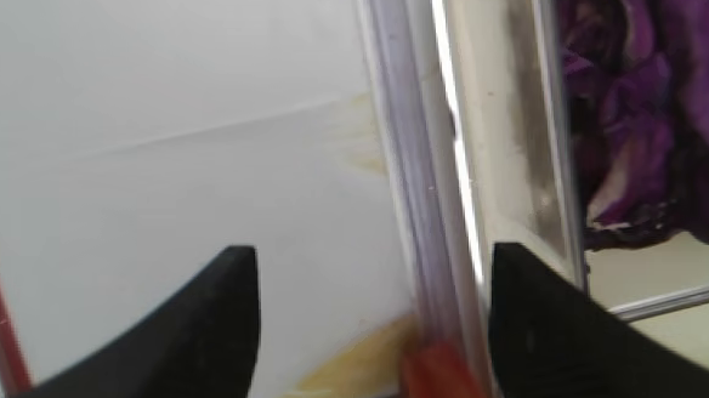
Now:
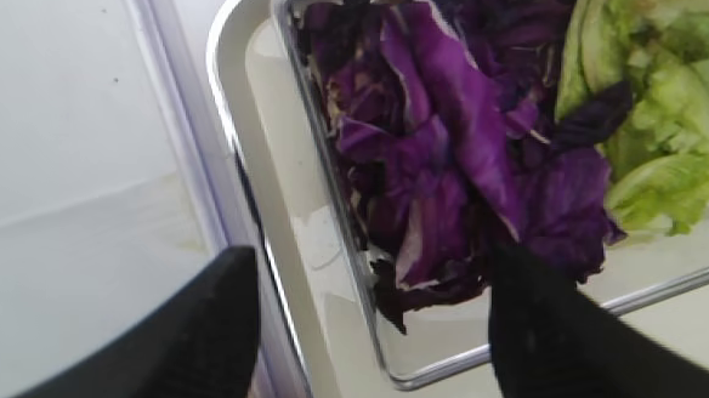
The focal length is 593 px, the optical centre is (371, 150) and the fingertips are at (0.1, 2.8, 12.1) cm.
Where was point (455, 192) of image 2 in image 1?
[663, 135]
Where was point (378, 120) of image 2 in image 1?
[590, 54]
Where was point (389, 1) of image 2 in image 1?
out of view
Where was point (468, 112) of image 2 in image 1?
[699, 51]
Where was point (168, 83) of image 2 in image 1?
[372, 1]
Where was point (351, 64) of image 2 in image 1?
out of view
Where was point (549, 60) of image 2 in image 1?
out of view
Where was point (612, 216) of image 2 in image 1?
out of view
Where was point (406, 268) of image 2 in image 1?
[601, 208]
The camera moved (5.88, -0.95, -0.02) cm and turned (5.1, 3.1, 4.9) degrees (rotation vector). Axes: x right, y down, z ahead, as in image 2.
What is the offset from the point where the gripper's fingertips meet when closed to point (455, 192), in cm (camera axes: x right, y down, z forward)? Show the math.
Same point in image 1: (663, 135)
Lens distortion: small
Without the rotation = (663, 135) rotated by (-5.1, -3.1, -4.9) degrees = (624, 165)
Disparity in x = 624 - 455 = 169 px
Pixels from centre = 624 - 371 = 253 px
Depth = (focal length * move right - pixels from centre * move ahead) / disparity = (593 * 5.88 - 253 * (-0.02)) / 169 = (3486.84 - (-5.06)) / 169 = 3491.9 / 169 = 20.7 cm
Right of the camera = (x - centre x) * depth / focal length = (455 - 371) * 20.7 / 593 = 2.9 cm
Down from the camera = (y - centre y) * depth / focal length = (192 - 150) * 20.7 / 593 = 1.5 cm
Offset = (right, down, depth) - fingertips = (2.9, 1.5, 20.7) - (0.1, 2.8, 12.1) = (2.8, -1.3, 8.6) cm
Between the fingers? no
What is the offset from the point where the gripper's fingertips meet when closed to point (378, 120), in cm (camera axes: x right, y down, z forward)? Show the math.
Same point in image 1: (590, 54)
Lens distortion: small
Without the rotation = (590, 54) rotated by (-5.1, -3.1, -4.9) degrees = (546, 92)
Disparity in x = 546 - 378 = 168 px
Pixels from centre = 546 - 371 = 175 px
Depth = (focal length * move right - pixels from centre * move ahead) / disparity = (593 * 5.88 - 175 * (-0.02)) / 168 = (3486.84 - (-3.5)) / 168 = 3490.34 / 168 = 20.8 cm
Right of the camera = (x - centre x) * depth / focal length = (378 - 371) * 20.8 / 593 = 0.2 cm
Down from the camera = (y - centre y) * depth / focal length = (120 - 150) * 20.8 / 593 = -1.1 cm
Offset = (right, down, depth) - fingertips = (0.2, -1.1, 20.8) - (0.1, 2.8, 12.1) = (0.1, -3.9, 8.7) cm
Between the fingers? no
